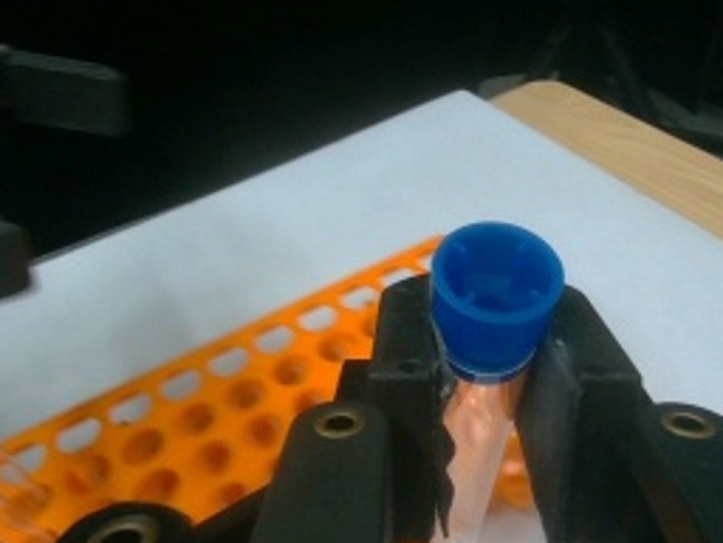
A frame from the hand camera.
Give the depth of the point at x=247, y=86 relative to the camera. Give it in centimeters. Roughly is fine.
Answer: Around 108 centimeters.
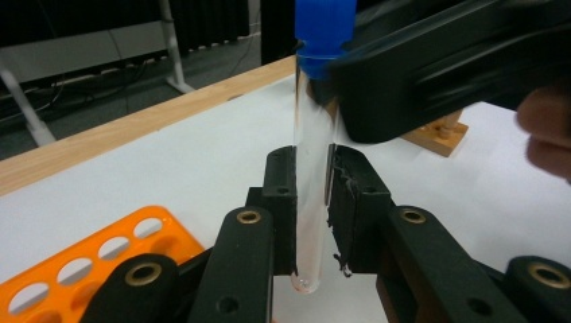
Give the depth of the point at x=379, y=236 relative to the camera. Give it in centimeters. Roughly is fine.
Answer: Around 8 centimeters.
